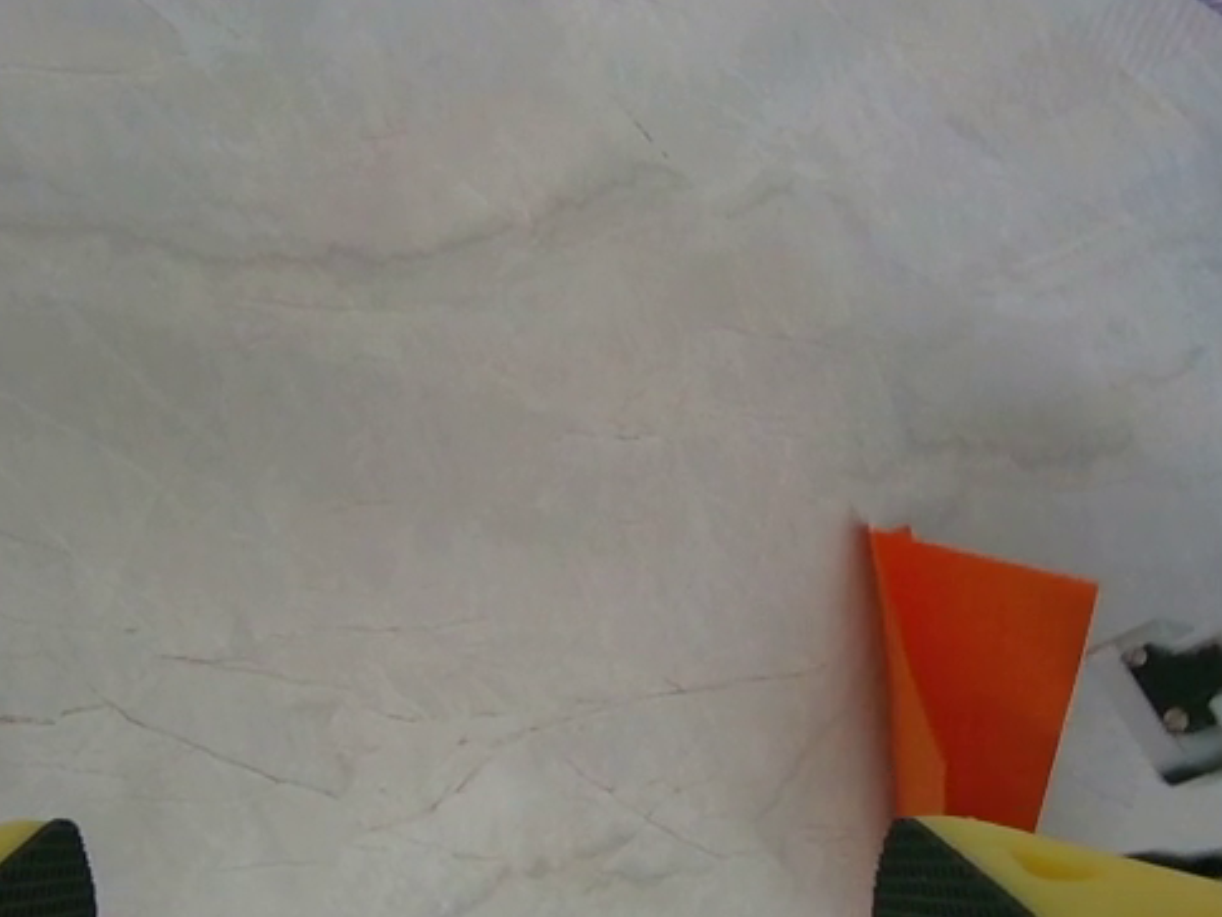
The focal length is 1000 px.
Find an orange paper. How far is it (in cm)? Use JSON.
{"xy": [983, 632], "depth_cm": 31.0}
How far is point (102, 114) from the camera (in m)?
0.259
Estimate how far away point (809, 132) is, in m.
0.393
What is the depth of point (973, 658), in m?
0.312
